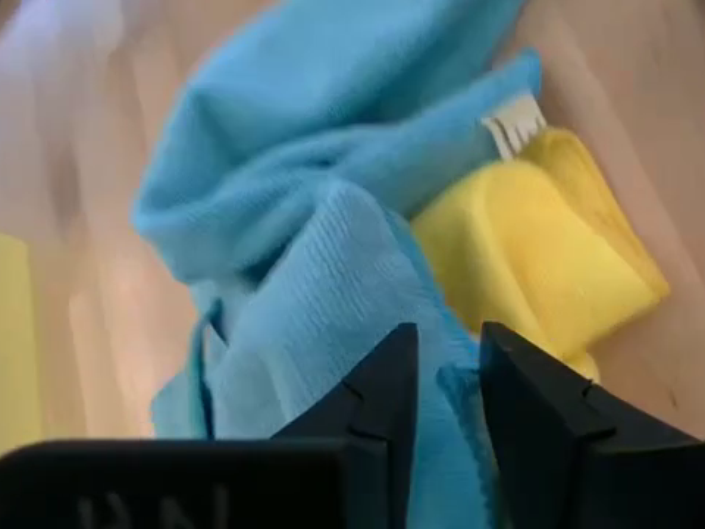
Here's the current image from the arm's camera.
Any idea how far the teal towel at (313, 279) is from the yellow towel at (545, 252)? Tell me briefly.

Straight-line distance, the teal towel at (313, 279) to the yellow towel at (545, 252): 90 mm.

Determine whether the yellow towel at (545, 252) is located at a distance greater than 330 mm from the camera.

no

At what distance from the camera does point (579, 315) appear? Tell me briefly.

From where the picture was taken, point (579, 315) is about 165 mm away.

